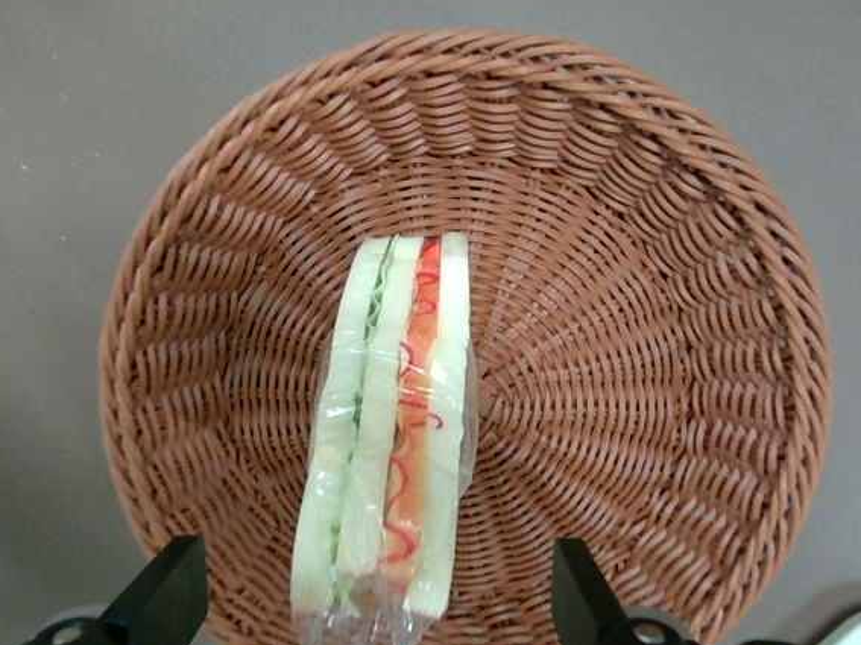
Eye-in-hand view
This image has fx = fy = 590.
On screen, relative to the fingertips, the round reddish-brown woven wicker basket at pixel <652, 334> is higher.
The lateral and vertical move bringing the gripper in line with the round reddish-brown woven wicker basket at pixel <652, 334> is 12 centimeters to the right and 4 centimeters up.
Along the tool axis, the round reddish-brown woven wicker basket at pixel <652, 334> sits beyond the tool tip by 12 centimeters.
